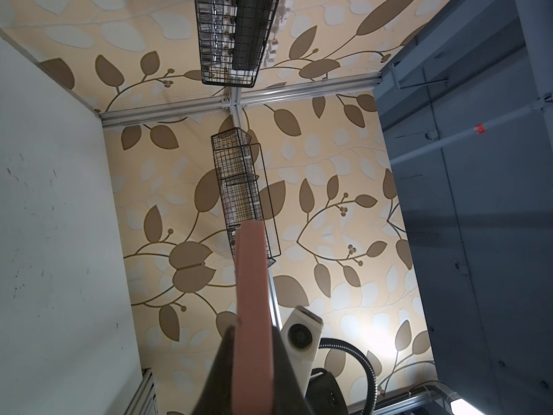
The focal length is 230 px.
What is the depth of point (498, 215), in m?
2.306
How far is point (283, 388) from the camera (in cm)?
6.3
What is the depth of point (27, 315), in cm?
33.5
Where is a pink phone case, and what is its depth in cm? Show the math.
Location: (254, 355)
Opposite edges: (237, 317), (270, 317)
Apparent span = 270 - 237 = 33 px
Actual span ≈ 1.1 cm
Distance = focal length × actual span / apparent span = 230 × 1.1 / 33 = 7.7 cm
